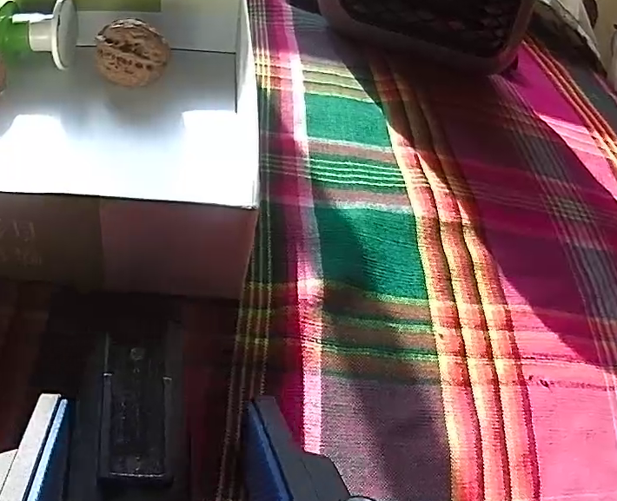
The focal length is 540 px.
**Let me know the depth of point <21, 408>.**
Its depth is about 114 mm.

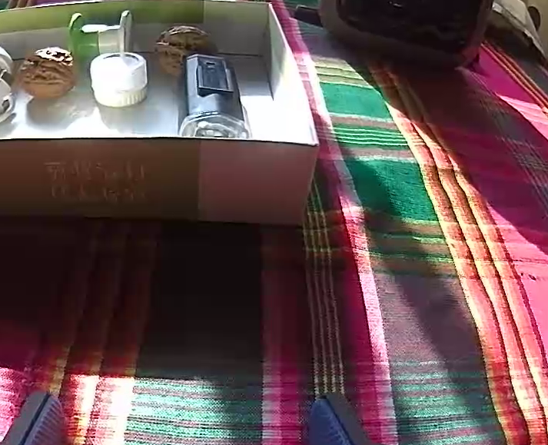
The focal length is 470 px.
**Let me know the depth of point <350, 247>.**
Its depth is about 170 mm.

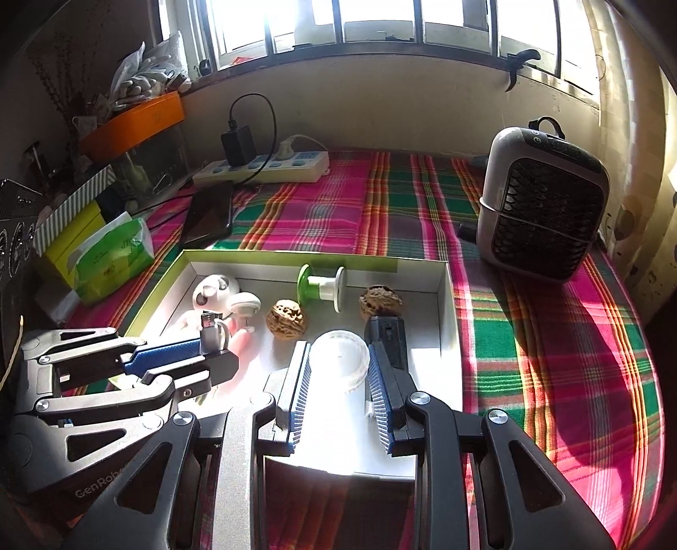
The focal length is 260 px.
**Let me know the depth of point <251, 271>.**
Its depth is about 226 mm.

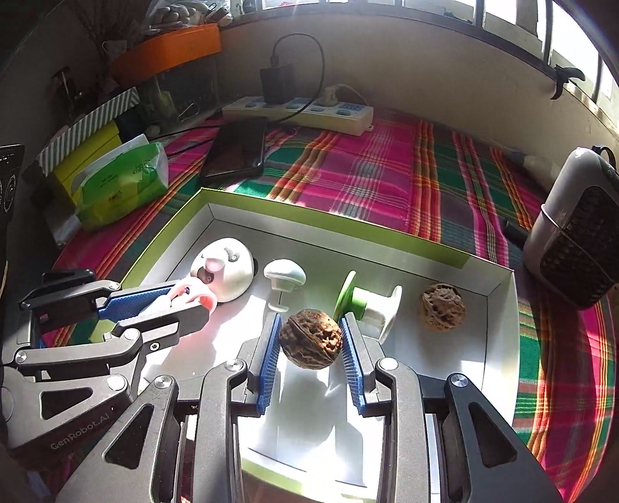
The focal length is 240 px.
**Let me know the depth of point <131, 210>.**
Its depth is about 217 mm.

